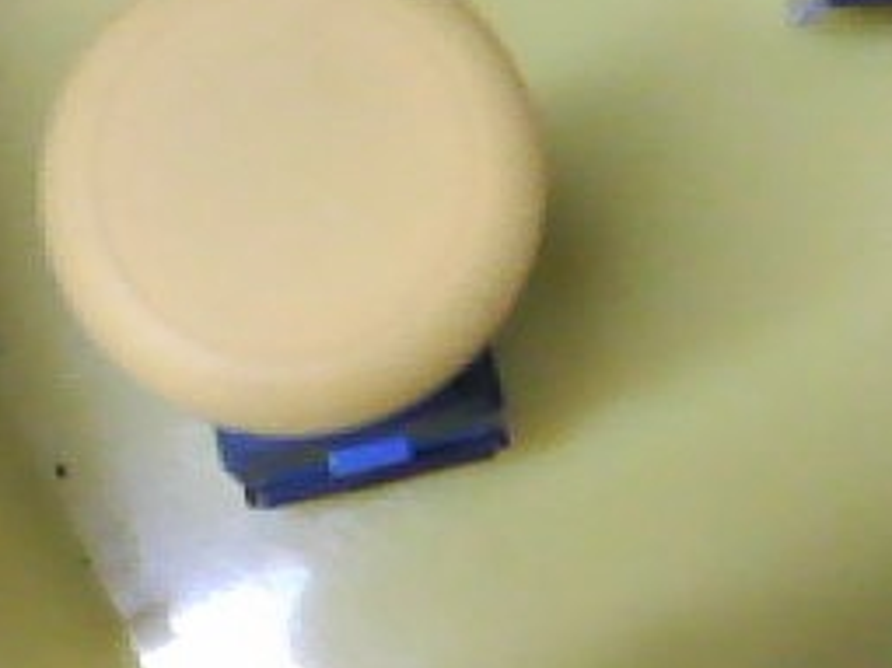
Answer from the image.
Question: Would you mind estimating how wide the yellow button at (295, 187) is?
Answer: 1.5 inches

